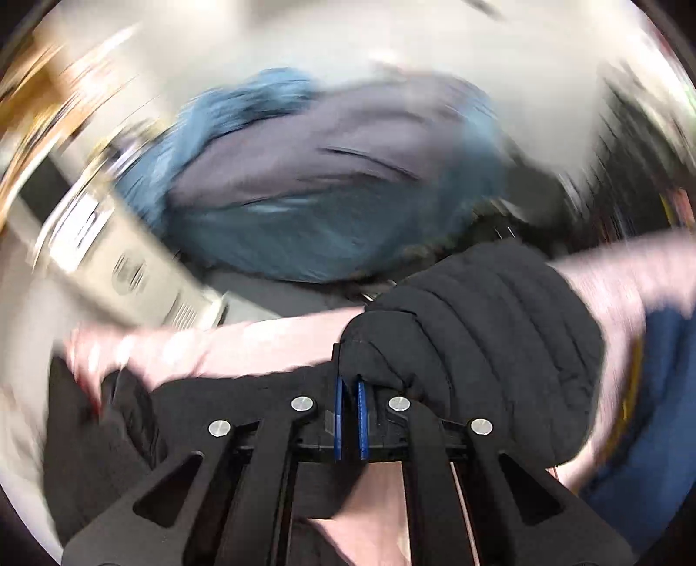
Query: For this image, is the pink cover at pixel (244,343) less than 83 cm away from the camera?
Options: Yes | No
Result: Yes
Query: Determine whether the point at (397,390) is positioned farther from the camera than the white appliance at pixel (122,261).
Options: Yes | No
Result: No
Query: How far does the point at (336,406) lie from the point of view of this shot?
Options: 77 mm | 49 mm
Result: 77 mm
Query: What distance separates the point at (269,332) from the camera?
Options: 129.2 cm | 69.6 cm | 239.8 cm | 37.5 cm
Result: 37.5 cm
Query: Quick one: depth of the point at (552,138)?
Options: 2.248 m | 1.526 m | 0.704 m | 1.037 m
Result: 0.704 m
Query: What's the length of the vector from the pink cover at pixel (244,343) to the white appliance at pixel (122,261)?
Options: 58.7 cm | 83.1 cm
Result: 83.1 cm
